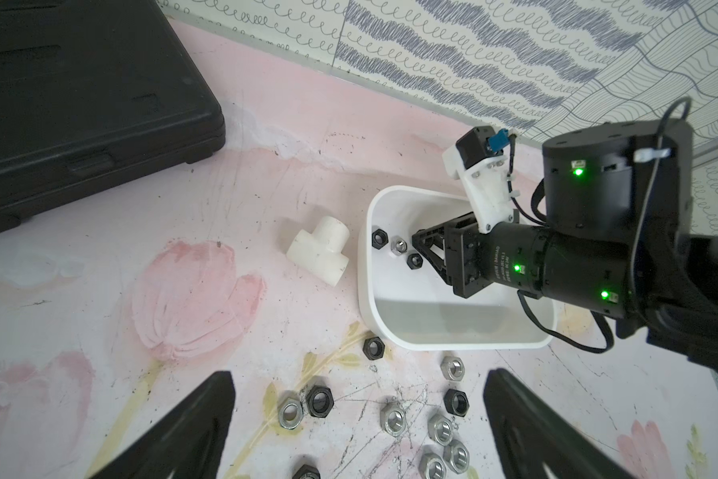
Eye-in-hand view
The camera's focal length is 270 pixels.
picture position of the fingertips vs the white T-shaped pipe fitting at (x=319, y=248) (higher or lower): lower
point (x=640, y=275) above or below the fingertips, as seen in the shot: above
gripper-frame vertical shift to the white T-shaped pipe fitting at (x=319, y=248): down: 54 millimetres
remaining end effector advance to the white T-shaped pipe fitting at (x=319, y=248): 187 millimetres
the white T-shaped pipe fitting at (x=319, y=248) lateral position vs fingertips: left: 44 millimetres
